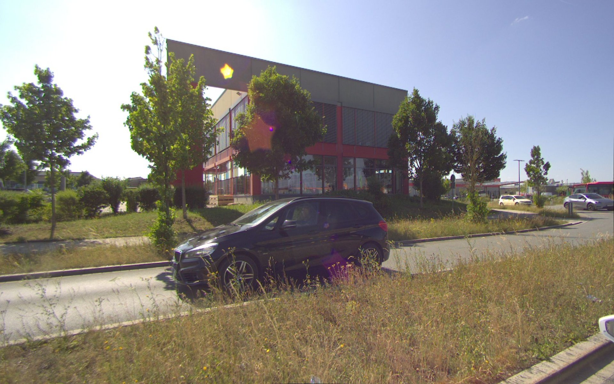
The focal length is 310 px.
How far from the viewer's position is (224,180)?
31.9 m

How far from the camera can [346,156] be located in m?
34.1

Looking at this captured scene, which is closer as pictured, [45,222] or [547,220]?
[45,222]

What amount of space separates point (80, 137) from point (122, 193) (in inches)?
218

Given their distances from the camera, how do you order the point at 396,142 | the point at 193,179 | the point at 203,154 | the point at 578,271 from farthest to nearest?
the point at 396,142 > the point at 193,179 > the point at 203,154 > the point at 578,271

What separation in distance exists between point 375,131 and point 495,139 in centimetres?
1054

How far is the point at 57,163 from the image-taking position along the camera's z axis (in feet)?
43.2

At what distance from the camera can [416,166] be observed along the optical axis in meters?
25.4

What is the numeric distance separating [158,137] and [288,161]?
10160 mm

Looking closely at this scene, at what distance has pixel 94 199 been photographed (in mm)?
16842

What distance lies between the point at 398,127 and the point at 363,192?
22.3ft

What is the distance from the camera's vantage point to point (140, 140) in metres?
8.69

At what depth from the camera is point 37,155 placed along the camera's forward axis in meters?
12.5

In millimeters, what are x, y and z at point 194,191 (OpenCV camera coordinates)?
(-7718, -198, 21221)

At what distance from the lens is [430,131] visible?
913 inches

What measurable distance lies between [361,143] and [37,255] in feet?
86.0

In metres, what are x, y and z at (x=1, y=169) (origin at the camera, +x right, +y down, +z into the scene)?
(-29.51, -2.33, 30.19)

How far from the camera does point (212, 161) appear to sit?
36.4 metres

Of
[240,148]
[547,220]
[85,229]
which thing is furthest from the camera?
[547,220]

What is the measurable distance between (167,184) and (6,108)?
349 inches

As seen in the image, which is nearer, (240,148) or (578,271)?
(578,271)

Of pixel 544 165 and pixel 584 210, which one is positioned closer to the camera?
pixel 584 210

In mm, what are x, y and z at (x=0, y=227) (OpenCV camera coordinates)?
(-12546, 1283, 12780)
